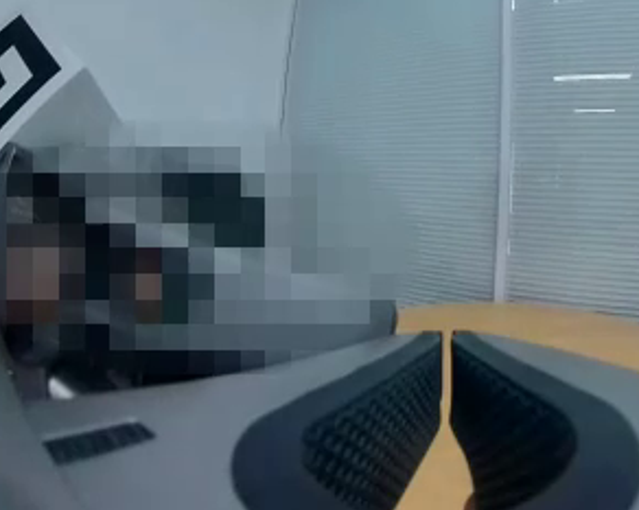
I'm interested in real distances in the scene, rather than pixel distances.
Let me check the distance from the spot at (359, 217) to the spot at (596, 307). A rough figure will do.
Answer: roughly 36 in
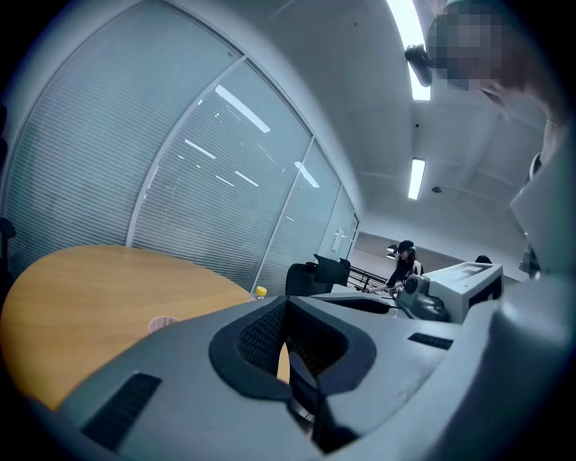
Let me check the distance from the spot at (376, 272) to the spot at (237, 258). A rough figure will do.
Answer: roughly 186 in
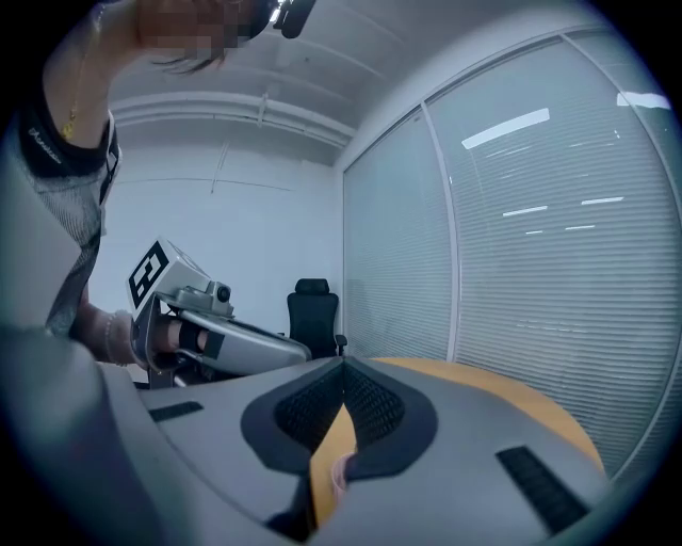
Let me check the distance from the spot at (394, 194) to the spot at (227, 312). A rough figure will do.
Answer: roughly 46 in
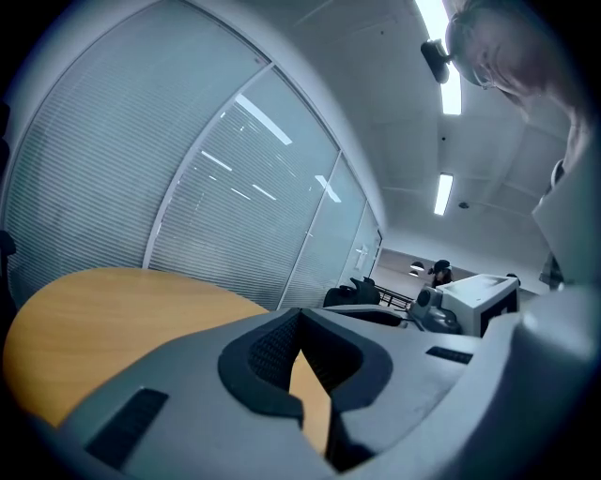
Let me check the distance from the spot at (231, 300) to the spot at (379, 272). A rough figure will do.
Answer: roughly 194 in
